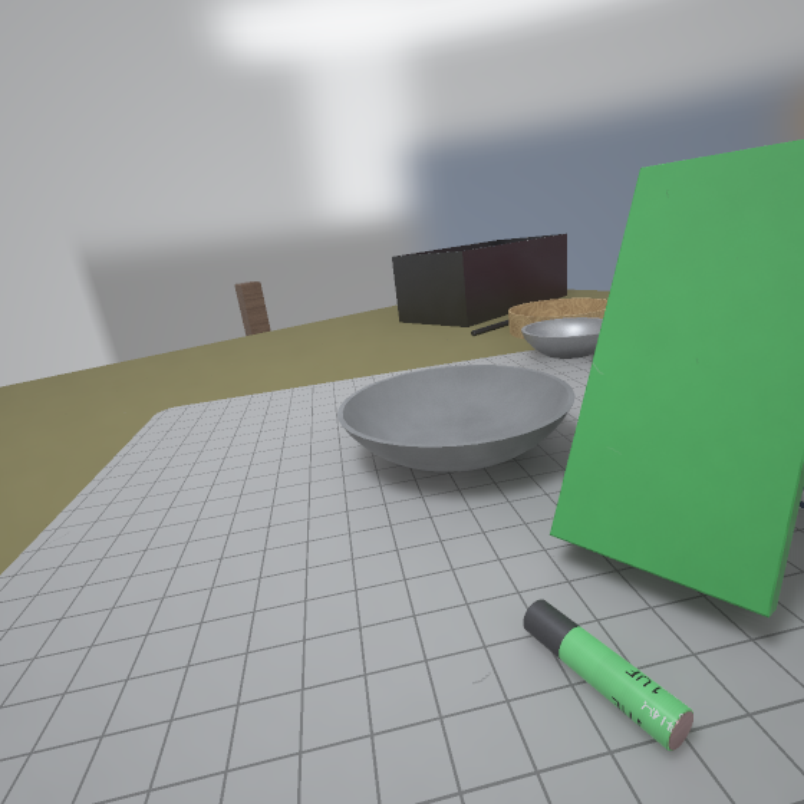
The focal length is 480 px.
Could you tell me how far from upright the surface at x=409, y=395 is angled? 41 degrees
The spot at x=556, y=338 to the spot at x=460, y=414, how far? 13.8 cm
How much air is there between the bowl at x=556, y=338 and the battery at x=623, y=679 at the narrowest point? 28.2 cm
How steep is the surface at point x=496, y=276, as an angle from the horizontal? 90 degrees
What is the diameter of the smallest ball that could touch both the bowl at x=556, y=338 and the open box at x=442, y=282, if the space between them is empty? 15.3 cm
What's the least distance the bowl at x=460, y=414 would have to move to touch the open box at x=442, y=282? 29.3 cm
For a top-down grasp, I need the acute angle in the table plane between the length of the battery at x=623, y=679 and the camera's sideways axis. 58 degrees
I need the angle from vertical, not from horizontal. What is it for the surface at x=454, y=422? 88 degrees
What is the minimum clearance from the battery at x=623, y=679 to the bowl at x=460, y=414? 7.3 cm
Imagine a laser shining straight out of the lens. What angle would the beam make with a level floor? 19 degrees
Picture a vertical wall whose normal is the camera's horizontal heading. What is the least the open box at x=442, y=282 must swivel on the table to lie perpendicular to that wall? 50 degrees
